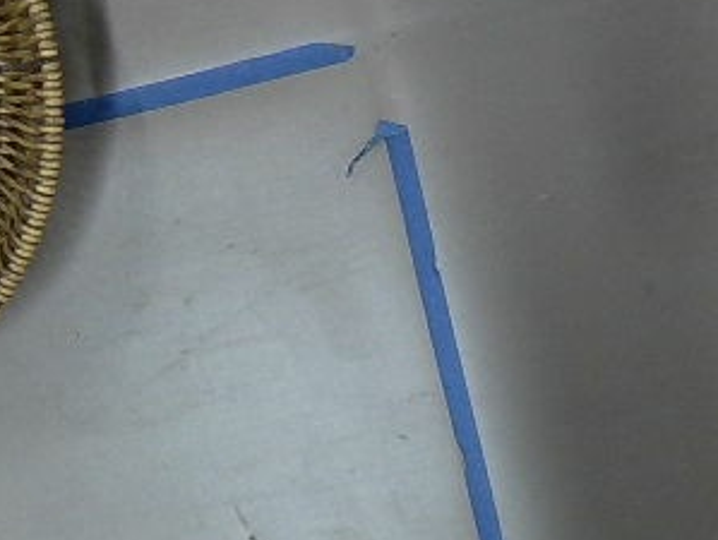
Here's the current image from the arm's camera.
pixel (x=44, y=462) depth value (cm): 49
camera depth of pixel (x=207, y=392) (cm): 47
pixel (x=627, y=349) camera distance (cm): 45
pixel (x=310, y=459) depth from viewpoint (cm): 47
